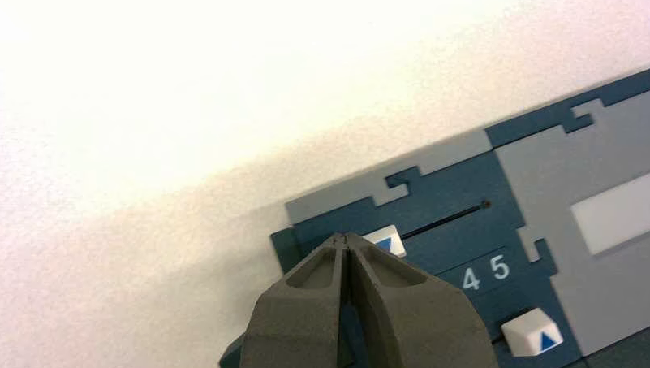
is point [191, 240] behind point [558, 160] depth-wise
Yes
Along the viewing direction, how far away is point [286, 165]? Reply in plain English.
The distance from the camera to point [286, 165] comes out to 0.241 m.
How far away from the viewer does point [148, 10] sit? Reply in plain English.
Looking through the camera, point [148, 10] is about 0.248 m away.
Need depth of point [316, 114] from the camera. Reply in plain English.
The photo places point [316, 114] at a depth of 0.247 m.
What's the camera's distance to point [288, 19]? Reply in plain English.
From the viewpoint of this photo, point [288, 19] is 0.256 m away.
